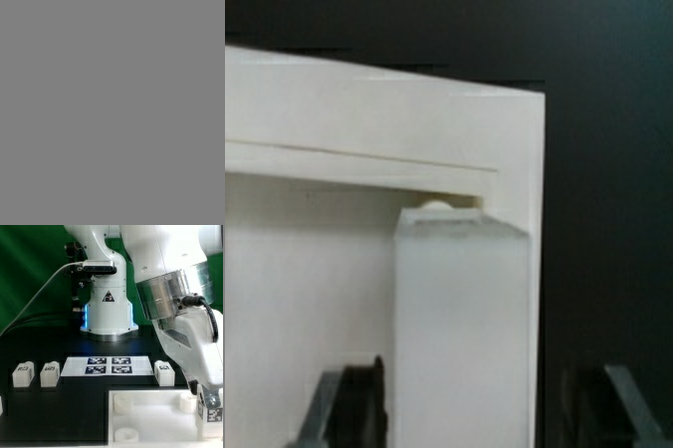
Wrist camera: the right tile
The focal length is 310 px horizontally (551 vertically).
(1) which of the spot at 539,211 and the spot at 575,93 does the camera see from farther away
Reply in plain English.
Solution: Comparing the spot at 539,211 with the spot at 575,93, the object at greater depth is the spot at 575,93.
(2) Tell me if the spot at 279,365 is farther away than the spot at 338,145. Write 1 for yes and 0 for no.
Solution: 1
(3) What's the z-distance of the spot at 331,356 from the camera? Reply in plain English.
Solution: The estimated depth of the spot at 331,356 from the camera is 15.4 cm.
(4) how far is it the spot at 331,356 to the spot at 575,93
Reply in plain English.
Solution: Measured in 3D, the distance from the spot at 331,356 to the spot at 575,93 is 14.5 cm.
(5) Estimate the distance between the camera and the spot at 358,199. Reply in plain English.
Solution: By my estimate, the spot at 358,199 is 15.3 cm from the camera.
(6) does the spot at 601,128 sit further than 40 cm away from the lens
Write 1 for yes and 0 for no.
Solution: 0
